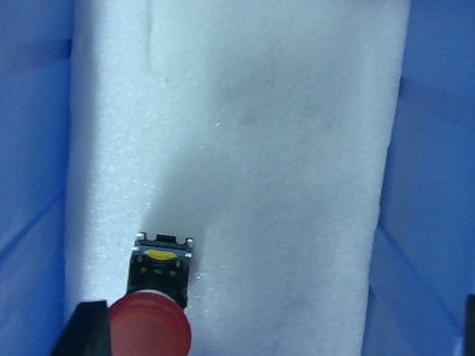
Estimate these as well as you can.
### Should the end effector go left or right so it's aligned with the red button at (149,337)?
I'd say left.

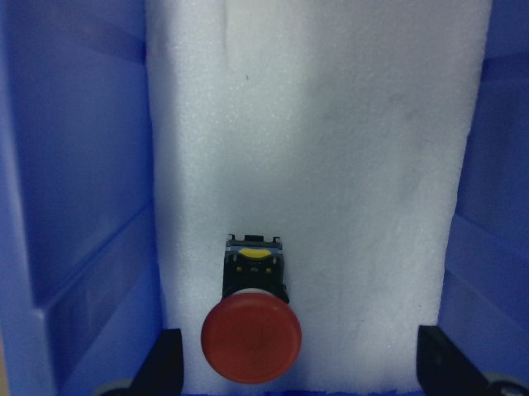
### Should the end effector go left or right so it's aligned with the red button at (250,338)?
I'd say left.

